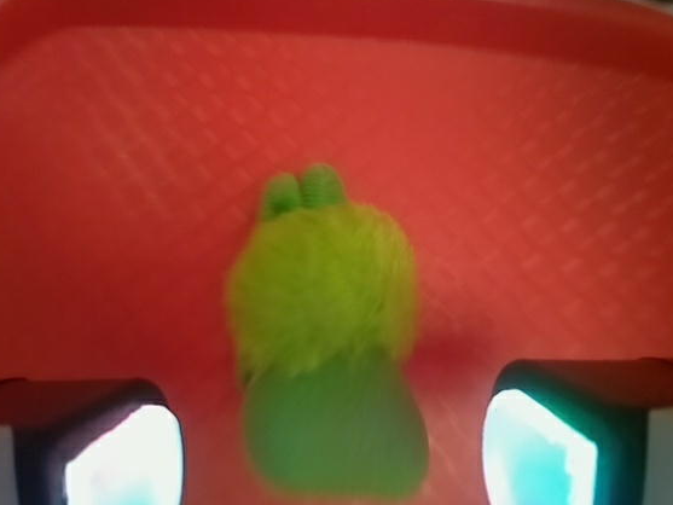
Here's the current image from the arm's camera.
Prompt: What is the distance between the camera and the surface at [365, 133] in mm? Just the number.
Response: 138

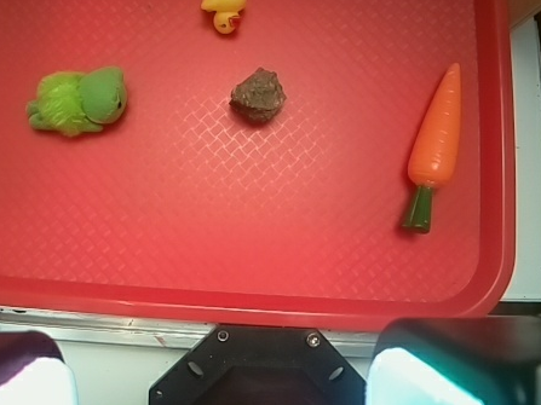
Prompt: What is the distance between the camera and the surface at [140, 169] in mm? Just the number.
Response: 288

